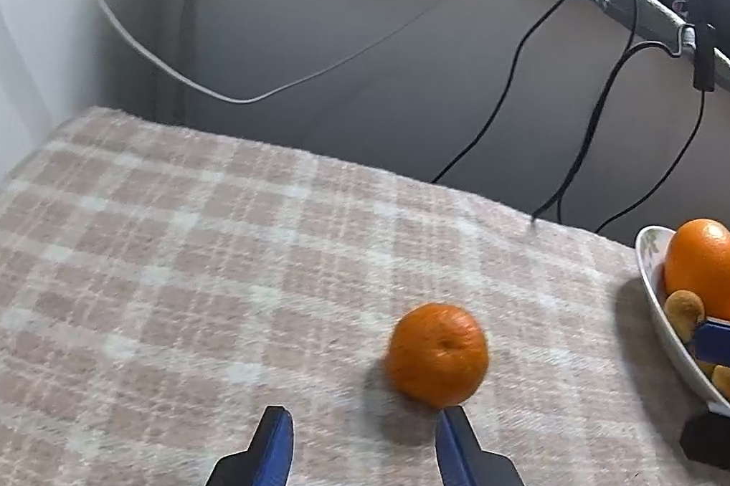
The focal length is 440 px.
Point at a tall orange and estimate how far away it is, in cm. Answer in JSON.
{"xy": [705, 260], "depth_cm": 22.2}
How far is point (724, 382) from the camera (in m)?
0.182
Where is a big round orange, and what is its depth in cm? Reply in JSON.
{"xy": [439, 354], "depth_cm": 15.1}
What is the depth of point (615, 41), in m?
0.297
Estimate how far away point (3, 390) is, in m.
0.116
